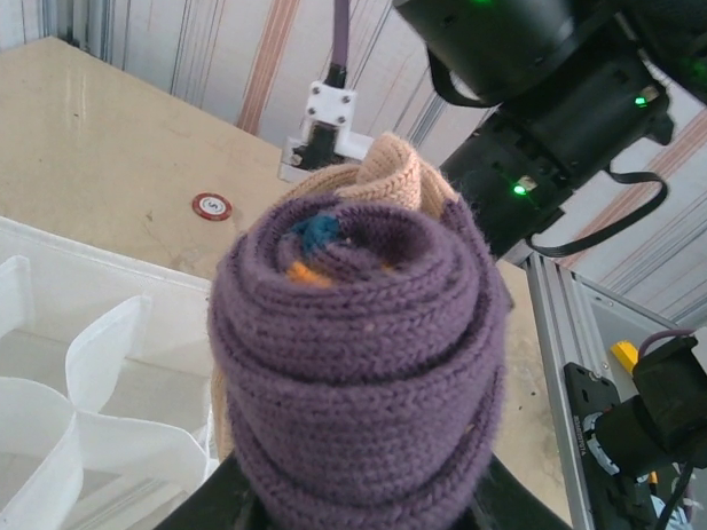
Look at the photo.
Query: The red round marker at (212, 206) farther than the socks at (360, 364) by?
Result: Around 0.409 meters.
Query: What's the distance from my viewpoint to the spot at (689, 365)?
Result: Around 0.365 meters.
Query: Is the spot at (704, 380) in excess of 0.7 meters from the lens? Return a boolean.
Result: False
